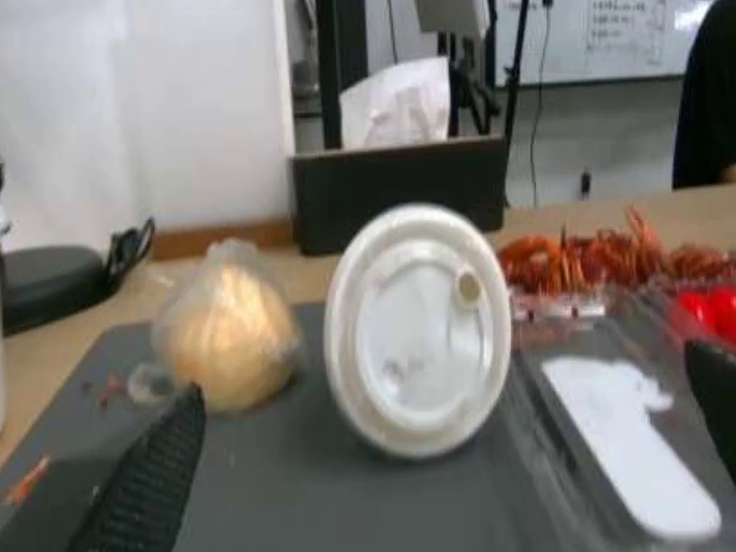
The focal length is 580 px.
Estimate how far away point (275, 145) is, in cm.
63.8
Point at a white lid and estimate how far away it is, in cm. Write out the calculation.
Pixel: (417, 330)
Edges: (323, 332), (511, 332)
Apparent span = 511 - 323 = 188 px
Real span ≈ 8.6 cm
Depth = focal length · real span / apparent span = 580 · 8.6 / 188 = 26.5 cm
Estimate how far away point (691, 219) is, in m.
0.635
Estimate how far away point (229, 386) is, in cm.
32.0
